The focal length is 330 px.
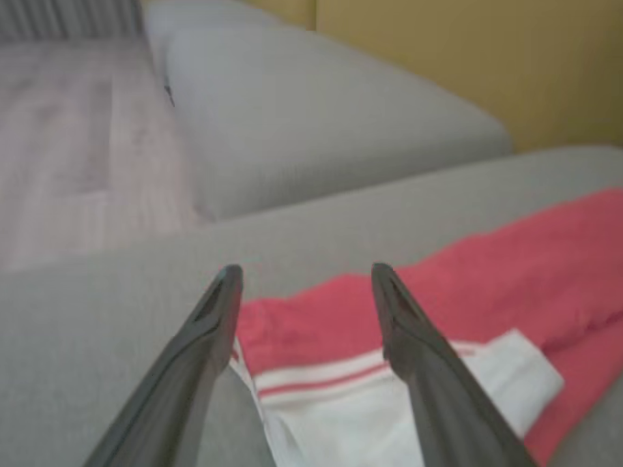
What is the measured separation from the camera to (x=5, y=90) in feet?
5.416

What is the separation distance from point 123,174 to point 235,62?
55.0cm

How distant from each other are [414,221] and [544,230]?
0.108m

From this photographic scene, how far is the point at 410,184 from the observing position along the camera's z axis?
0.402 m

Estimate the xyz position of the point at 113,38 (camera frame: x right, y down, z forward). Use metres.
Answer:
(-1.576, -1.559, 2.628)

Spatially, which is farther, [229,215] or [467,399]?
[229,215]

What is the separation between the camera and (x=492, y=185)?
0.393 m

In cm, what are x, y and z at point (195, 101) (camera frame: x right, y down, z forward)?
(-26.2, -29.9, 75.7)

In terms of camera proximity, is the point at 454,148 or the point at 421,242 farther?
the point at 454,148

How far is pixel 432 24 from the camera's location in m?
0.844

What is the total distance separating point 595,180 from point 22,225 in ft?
3.971

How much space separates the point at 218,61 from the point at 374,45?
519mm

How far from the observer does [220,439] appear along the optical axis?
16.4cm

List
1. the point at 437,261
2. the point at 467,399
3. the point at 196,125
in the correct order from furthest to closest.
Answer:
the point at 196,125 > the point at 437,261 > the point at 467,399

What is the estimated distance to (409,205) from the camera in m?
0.353

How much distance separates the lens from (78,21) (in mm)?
2622

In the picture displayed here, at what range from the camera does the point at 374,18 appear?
104.7cm

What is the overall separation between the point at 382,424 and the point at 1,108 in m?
2.076

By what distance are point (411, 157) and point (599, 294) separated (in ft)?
1.209

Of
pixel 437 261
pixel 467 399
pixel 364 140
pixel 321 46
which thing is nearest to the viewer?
pixel 467 399

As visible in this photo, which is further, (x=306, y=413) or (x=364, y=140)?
(x=364, y=140)

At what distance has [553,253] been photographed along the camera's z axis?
26.1 centimetres

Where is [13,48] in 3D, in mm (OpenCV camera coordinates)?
(-2190, -1370, 2350)
